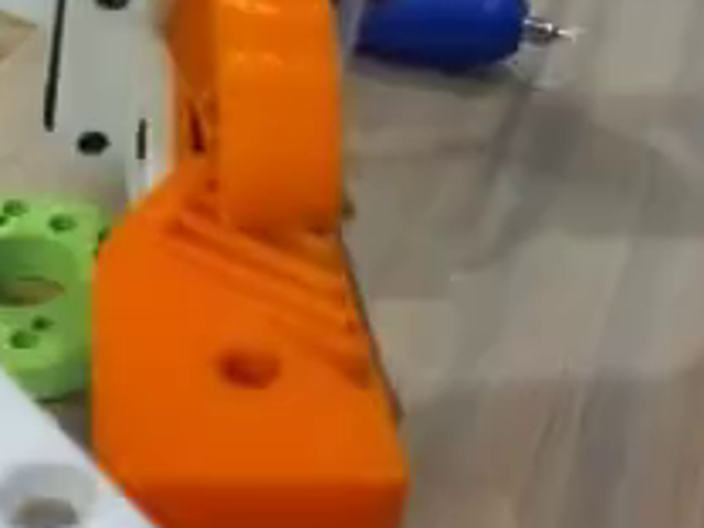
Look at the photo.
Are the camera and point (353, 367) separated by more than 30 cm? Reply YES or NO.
NO

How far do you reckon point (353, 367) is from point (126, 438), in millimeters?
33 mm

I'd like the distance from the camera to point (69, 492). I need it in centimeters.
13.3 cm

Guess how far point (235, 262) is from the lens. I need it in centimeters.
18.0 cm

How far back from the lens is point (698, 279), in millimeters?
474 mm

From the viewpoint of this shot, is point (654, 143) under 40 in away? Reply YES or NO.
YES

